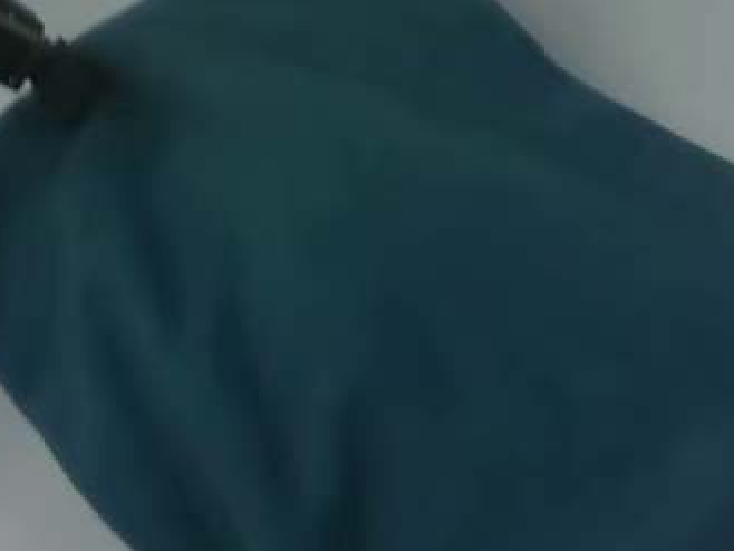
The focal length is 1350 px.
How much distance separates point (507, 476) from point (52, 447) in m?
0.14

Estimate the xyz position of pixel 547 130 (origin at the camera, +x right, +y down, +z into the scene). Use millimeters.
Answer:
(60, -48, 453)

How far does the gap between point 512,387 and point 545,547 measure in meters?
0.05

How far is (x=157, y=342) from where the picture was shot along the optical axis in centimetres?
42.1

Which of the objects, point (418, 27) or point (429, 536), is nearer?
point (429, 536)

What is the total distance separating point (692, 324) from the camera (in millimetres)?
403

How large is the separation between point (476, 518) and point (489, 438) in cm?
2.4

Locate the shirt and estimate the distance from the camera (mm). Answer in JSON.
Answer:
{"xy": [480, 355], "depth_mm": 408}

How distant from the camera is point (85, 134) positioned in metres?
0.48

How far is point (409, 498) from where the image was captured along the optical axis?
1.275 ft

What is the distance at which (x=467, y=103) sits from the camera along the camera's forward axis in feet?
1.52

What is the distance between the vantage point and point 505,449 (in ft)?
1.29

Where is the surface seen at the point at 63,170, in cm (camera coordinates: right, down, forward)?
(-10.7, -3.7, 47.1)

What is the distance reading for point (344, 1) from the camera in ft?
1.63

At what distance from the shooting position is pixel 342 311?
41.9cm

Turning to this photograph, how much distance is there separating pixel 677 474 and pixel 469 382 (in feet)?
0.21
